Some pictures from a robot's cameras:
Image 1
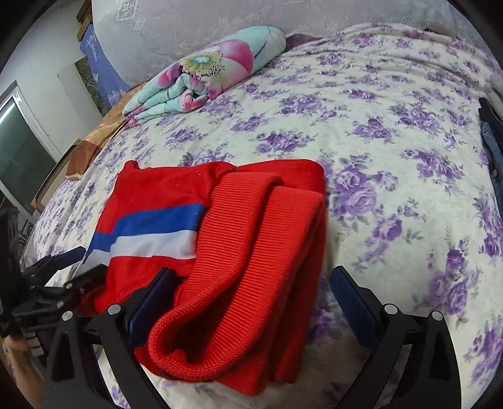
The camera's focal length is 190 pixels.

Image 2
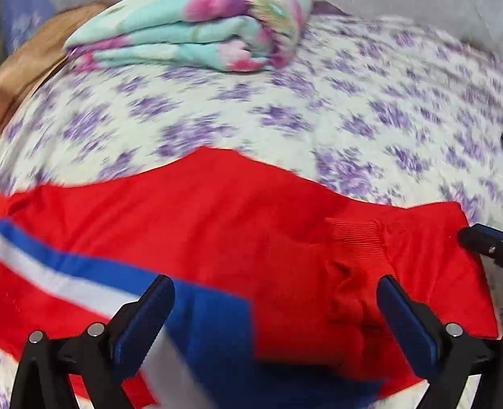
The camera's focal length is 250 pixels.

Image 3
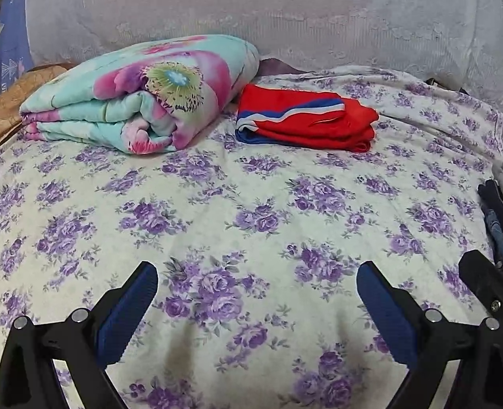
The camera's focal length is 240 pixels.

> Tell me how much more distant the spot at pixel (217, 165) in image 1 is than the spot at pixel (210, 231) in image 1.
approximately 22 mm
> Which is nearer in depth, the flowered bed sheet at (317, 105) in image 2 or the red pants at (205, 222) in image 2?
the red pants
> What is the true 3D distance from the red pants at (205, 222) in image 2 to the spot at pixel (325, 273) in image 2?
approximately 88 mm
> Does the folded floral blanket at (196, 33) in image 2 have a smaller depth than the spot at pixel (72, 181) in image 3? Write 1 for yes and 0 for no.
0
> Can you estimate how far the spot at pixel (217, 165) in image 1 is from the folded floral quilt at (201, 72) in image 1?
approximately 288 mm
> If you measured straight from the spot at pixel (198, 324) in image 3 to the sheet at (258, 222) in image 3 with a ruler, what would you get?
approximately 115 mm
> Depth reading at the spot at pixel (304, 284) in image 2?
approximately 139 mm
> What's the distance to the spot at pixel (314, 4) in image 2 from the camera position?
approximately 512 mm
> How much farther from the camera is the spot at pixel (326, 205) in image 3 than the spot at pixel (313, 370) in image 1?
186 mm
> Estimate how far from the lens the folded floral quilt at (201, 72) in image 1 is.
approximately 278 mm
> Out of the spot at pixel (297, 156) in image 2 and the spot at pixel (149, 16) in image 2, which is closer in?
the spot at pixel (297, 156) in image 2
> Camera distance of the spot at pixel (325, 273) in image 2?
approximately 142 mm
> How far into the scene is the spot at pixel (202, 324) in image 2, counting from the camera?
approximately 133 mm
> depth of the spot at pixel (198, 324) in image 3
approximately 156 mm
